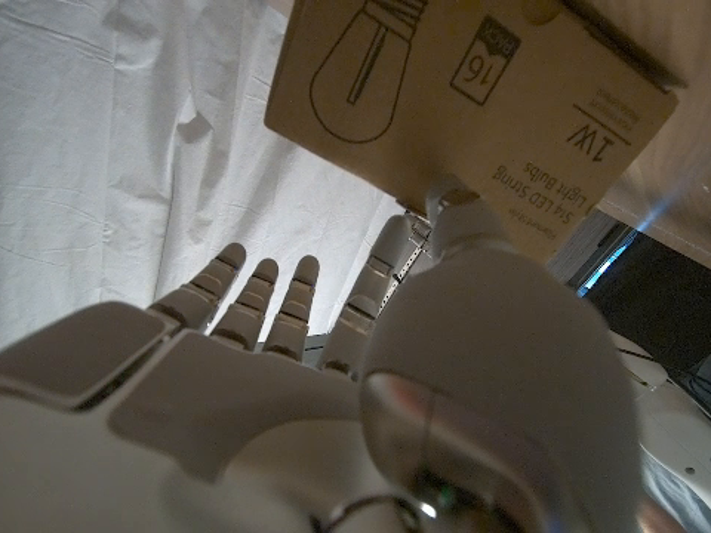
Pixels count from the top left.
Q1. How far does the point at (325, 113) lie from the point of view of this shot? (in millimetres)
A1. 132 millimetres

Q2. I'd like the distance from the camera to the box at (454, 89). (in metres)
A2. 0.13 metres

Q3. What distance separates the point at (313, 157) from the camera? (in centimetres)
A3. 85 centimetres

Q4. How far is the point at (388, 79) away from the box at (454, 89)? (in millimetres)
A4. 26 millimetres

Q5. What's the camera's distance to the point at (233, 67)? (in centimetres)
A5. 64 centimetres

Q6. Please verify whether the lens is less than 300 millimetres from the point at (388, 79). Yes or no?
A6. Yes

